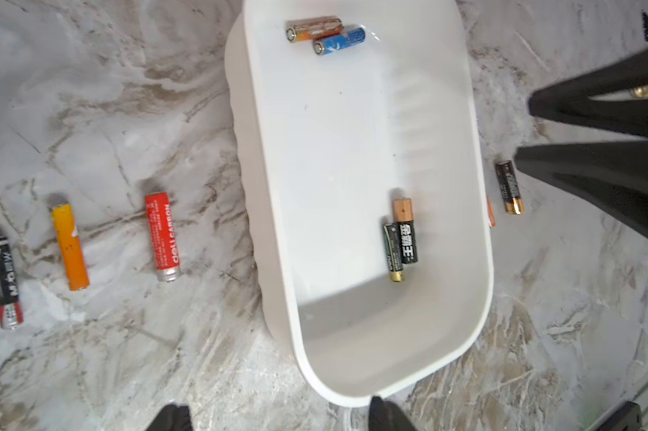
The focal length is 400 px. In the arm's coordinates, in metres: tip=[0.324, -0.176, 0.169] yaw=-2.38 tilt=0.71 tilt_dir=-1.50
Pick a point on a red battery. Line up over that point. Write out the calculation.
Red battery: at (158, 208)
Where the gripper would land: (153, 304)
Error right in the image ≈ -0.002 m
Error up in the image ≈ 0.053 m
Image right, in the arm's axes = (cos(yaw), sin(yaw)) = (cos(-2.38), sin(-2.38)) = (-0.724, -0.690)
Image up, in the arm's axes = (-sin(yaw), cos(yaw)) = (0.690, -0.724)
Move = error right × image right + error up × image up = -0.002 × (-0.724, -0.690) + 0.053 × (0.690, -0.724) = (0.038, -0.037) m
New position = tip + move = (0.324, -0.176) + (0.038, -0.037) = (0.362, -0.213) m
Length of the move = √(0.038² + (-0.037)²) = 0.053 m
Lined up to begin with (within 0.02 m)? 0.053 ≥ 0.02, so no
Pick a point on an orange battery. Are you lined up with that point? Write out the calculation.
Orange battery: at (64, 215)
Where the gripper would land: (153, 304)
Error right in the image ≈ -0.049 m
Error up in the image ≈ 0.049 m
Image right, in the arm's axes = (cos(yaw), sin(yaw)) = (cos(-2.38), sin(-2.38)) = (-0.724, -0.690)
Image up, in the arm's axes = (-sin(yaw), cos(yaw)) = (0.690, -0.724)
Move = error right × image right + error up × image up = -0.049 × (-0.724, -0.690) + 0.049 × (0.690, -0.724) = (0.069, -0.002) m
New position = tip + move = (0.324, -0.176) + (0.069, -0.002) = (0.393, -0.178) m
Length of the move = √(0.069² + (-0.002)²) = 0.069 m
Lined up (within 0.02 m)? 0.069 ≥ 0.02, so no
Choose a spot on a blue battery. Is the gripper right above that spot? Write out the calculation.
Blue battery: at (338, 42)
Where the gripper would land: (153, 304)
Error right in the image ≈ 0.124 m
Error up in the image ≈ 0.169 m
Image right, in the arm's axes = (cos(yaw), sin(yaw)) = (cos(-2.38), sin(-2.38)) = (-0.724, -0.690)
Image up, in the arm's axes = (-sin(yaw), cos(yaw)) = (0.690, -0.724)
Move = error right × image right + error up × image up = 0.124 × (-0.724, -0.690) + 0.169 × (0.690, -0.724) = (0.027, -0.208) m
New position = tip + move = (0.324, -0.176) + (0.027, -0.208) = (0.351, -0.384) m
Length of the move = √(0.027² + (-0.208)²) = 0.210 m
Lined up (within 0.02 m)? 0.210 ≥ 0.02, so no
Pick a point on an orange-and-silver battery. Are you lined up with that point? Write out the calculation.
Orange-and-silver battery: at (302, 30)
Where the gripper would land: (153, 304)
Error right in the image ≈ 0.096 m
Error up in the image ≈ 0.173 m
Image right, in the arm's axes = (cos(yaw), sin(yaw)) = (cos(-2.38), sin(-2.38)) = (-0.724, -0.690)
Image up, in the arm's axes = (-sin(yaw), cos(yaw)) = (0.690, -0.724)
Move = error right × image right + error up × image up = 0.096 × (-0.724, -0.690) + 0.173 × (0.690, -0.724) = (0.050, -0.191) m
New position = tip + move = (0.324, -0.176) + (0.050, -0.191) = (0.374, -0.367) m
Length of the move = √(0.050² + (-0.191)²) = 0.197 m
Lined up (within 0.02 m)? 0.197 ≥ 0.02, so no
